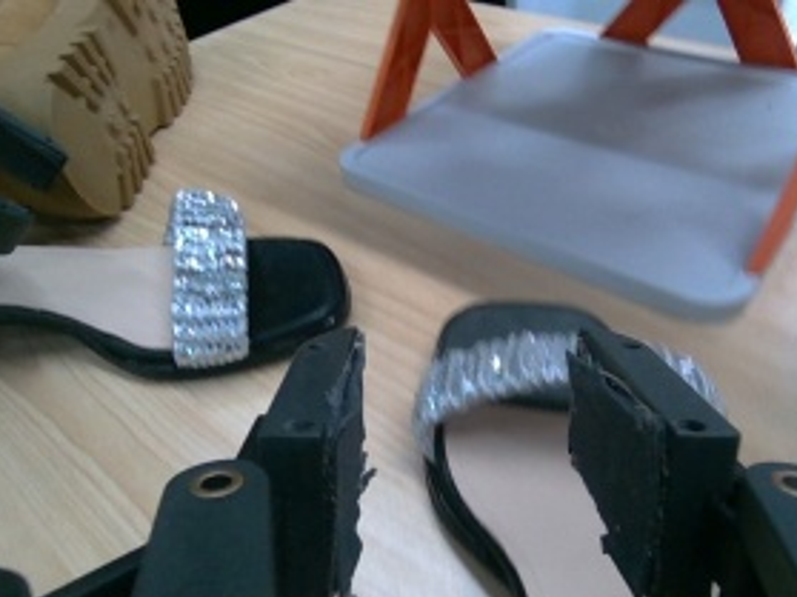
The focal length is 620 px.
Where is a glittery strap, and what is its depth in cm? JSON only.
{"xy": [204, 235], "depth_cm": 26.9}
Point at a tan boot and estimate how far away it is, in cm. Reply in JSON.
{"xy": [78, 64], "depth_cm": 33.2}
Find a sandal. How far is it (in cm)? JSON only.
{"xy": [258, 289], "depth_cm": 27.9}
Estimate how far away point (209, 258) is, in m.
0.26
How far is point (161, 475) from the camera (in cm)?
23.6
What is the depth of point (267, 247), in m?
0.30
